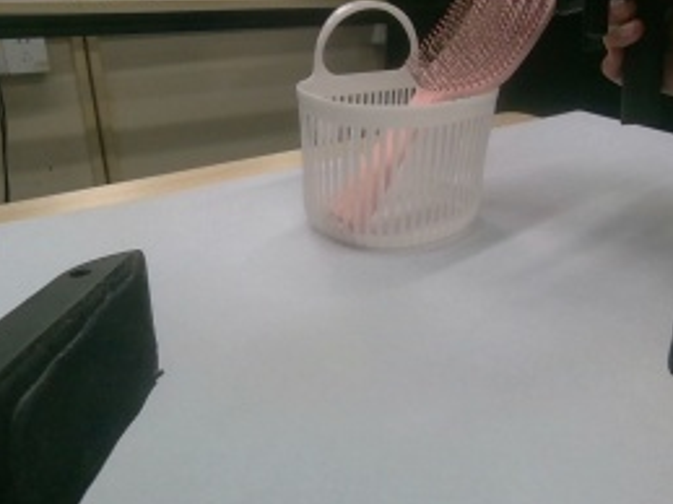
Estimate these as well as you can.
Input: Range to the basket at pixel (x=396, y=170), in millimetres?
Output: Close to 325 millimetres.
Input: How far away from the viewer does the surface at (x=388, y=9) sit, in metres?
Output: It's 0.370 metres away.
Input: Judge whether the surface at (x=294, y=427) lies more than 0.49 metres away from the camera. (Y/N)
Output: N
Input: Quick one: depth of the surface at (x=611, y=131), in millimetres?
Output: The surface at (x=611, y=131) sits about 607 millimetres away.
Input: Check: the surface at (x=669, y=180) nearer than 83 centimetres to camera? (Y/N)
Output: Y
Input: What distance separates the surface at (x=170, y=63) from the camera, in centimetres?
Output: Roughly 148.2 centimetres.
